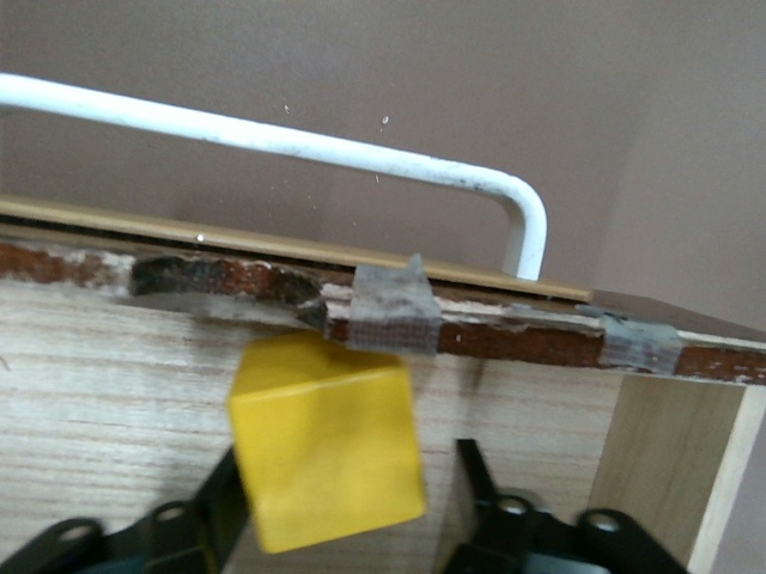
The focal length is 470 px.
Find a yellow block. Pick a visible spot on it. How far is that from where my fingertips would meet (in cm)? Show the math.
Where the fingertips would meet: at (355, 457), depth ≈ 16.4 cm
Yellow block: at (328, 455), depth ≈ 12.4 cm
Ahead = object depth - fingertip depth = 12.4 - 16.4 = -4.0 cm
Right of the fingertips ≈ -0.5 cm
Down from the fingertips ≈ -1.5 cm
Distance = √(ahead² + right² + down²) = √((-4.0)² + (-0.5)² + (-1.5)²) = 4.3 cm
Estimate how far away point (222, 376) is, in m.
0.164
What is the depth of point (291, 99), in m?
0.251
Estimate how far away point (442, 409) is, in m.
0.177
